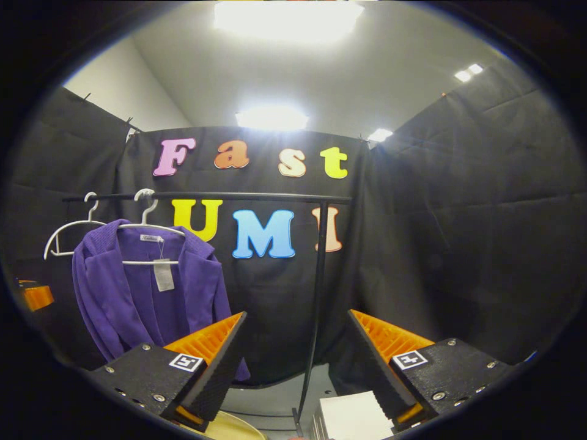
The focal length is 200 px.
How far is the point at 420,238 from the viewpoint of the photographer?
30.85 inches

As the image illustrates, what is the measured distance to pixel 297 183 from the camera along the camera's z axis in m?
1.364

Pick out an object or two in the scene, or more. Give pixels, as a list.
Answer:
- cardigan (137, 299)

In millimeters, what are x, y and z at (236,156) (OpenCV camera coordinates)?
(-411, -523, 1323)

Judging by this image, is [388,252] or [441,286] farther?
[388,252]

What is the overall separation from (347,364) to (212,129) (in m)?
2.282

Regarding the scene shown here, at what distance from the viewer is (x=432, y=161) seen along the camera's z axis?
0.709 meters

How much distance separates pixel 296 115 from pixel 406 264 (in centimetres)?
358.5

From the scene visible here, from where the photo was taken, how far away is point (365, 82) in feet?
6.851

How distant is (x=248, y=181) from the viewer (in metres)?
1.310

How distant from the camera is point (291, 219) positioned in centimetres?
128.9

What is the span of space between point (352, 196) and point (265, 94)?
2.640 m

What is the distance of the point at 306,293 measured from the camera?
120.0 cm

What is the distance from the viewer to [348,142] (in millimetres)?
1515

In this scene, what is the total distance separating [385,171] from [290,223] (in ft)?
2.485

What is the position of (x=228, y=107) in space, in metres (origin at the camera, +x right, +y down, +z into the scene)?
(-1.201, -2.363, 2.942)

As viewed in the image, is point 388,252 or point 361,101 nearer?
point 388,252

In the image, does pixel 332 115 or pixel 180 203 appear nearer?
pixel 180 203
